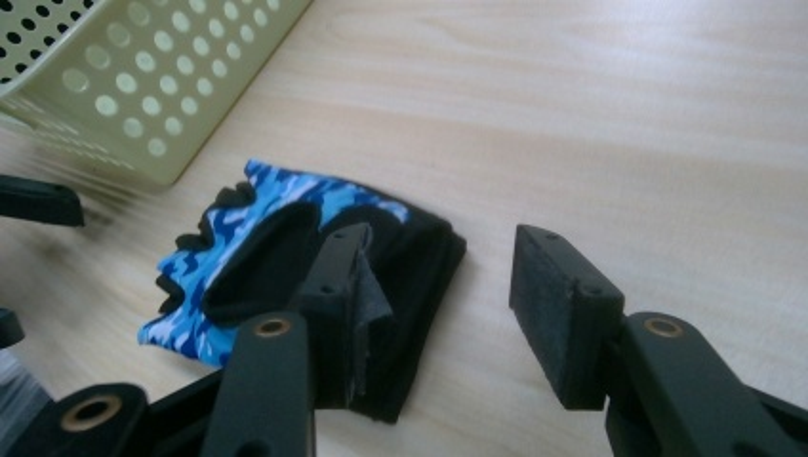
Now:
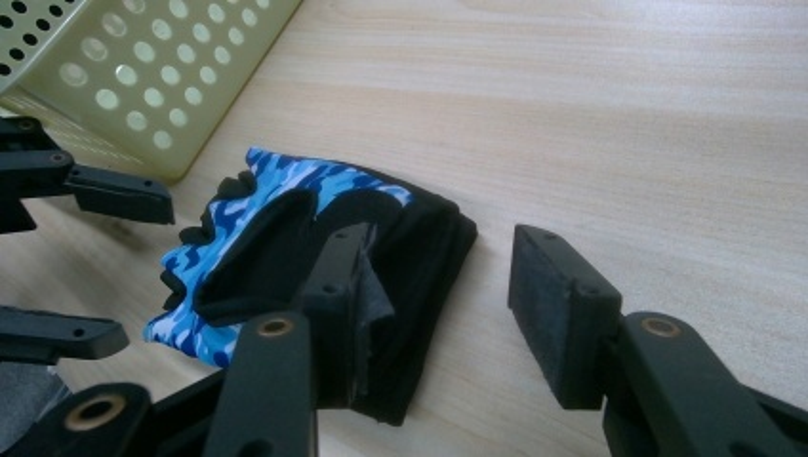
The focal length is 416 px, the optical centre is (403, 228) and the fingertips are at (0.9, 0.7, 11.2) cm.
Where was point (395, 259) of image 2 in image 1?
[392, 272]
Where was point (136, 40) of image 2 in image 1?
[138, 50]
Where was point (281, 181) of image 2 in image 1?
[280, 193]
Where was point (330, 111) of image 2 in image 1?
[325, 128]
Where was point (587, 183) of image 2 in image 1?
[565, 208]
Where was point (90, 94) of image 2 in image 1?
[90, 100]
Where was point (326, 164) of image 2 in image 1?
[326, 179]
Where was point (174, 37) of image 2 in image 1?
[174, 48]
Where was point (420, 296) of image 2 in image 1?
[416, 303]
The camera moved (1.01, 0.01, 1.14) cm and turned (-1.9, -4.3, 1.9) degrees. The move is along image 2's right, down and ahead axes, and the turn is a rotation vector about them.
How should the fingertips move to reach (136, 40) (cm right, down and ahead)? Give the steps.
Match in image 1: (138, 50)
Lens distortion: small
Corrected for the turn = (138, 50) rotated by (1.9, 4.3, -1.9) degrees = (171, 50)
Disparity in x = 171 - 136 = 35 px
Pixels from centre = 171 - 403 = -232 px
Depth = (focal length * move right - pixels from centre * move ahead) / disparity = (416 * 1.01 - (-232) * 1.14) / 35 = (420.16 - (-264.48)) / 35 = 684.64 / 35 = 19.6 cm
Right of the camera ~ -12.8 cm
Down from the camera ~ -8.9 cm
Offset = (right, down, depth) - fingertips = (-12.8, -8.9, 19.6) - (0.9, 0.7, 11.2) = (-13.7, -9.6, 8.4) cm
Would the fingertips close on that exact spot? no
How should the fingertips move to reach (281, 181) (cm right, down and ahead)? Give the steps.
Match in image 1: (280, 193)
Lens distortion: small
Corrected for the turn = (280, 193) rotated by (1.9, 4.3, -1.9) degrees = (312, 183)
Disparity in x = 312 - 281 = 31 px
Pixels from centre = 312 - 403 = -91 px
Depth = (focal length * move right - pixels from centre * move ahead) / disparity = (416 * 1.01 - (-91) * 1.14) / 31 = (420.16 - (-103.74)) / 31 = 523.9 / 31 = 16.9 cm
Right of the camera = (x - centre x) * depth / focal length = (281 - 403) * 16.9 / 416 = -5.0 cm
Down from the camera = (y - centre y) * depth / focal length = (181 - 228) * 16.9 / 416 = -1.9 cm
Offset = (right, down, depth) - fingertips = (-5.0, -1.9, 16.9) - (0.9, 0.7, 11.2) = (-5.9, -2.6, 5.7) cm
Would the fingertips close on that exact spot? no
